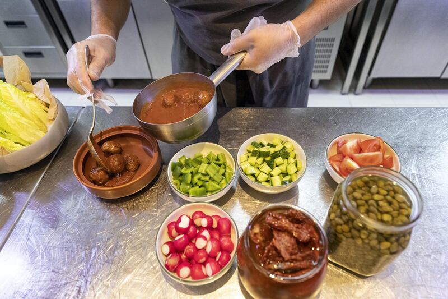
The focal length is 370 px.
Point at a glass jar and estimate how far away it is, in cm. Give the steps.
Position in the image: (371, 219)
Edges: (348, 268), (395, 171)
Size in pixels = √((395 - 348)² + (268 - 171)²) = 108 px
Physical size ≈ 14.4 cm
Depth = focal length × physical size / size in pixels = 370 × 14.4 / 108 = 49.3 cm
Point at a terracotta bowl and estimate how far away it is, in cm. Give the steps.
Position in the image: (130, 146)
Edges: (76, 177), (158, 147)
Size in pixels = √((158 - 76)² + (177 - 147)²) = 87 px
Physical size ≈ 16.2 cm
Depth = focal length × physical size / size in pixels = 370 × 16.2 / 87 = 68.9 cm
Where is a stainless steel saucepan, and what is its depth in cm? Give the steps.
Position in the image: (192, 121)
Edges: (147, 130), (245, 54)
Size in pixels = √((245 - 147)² + (130 - 54)²) = 124 px
Physical size ≈ 22.1 cm
Depth = focal length × physical size / size in pixels = 370 × 22.1 / 124 = 65.9 cm
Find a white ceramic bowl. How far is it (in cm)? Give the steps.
Position in the image: (190, 212)
Edges: (174, 280), (211, 203)
Size in pixels = √((211 - 174)² + (280 - 203)²) = 85 px
Physical size ≈ 13.6 cm
Depth = focal length × physical size / size in pixels = 370 × 13.6 / 85 = 59.2 cm
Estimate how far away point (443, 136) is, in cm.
72.1
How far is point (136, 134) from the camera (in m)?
0.716
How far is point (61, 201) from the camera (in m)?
0.674
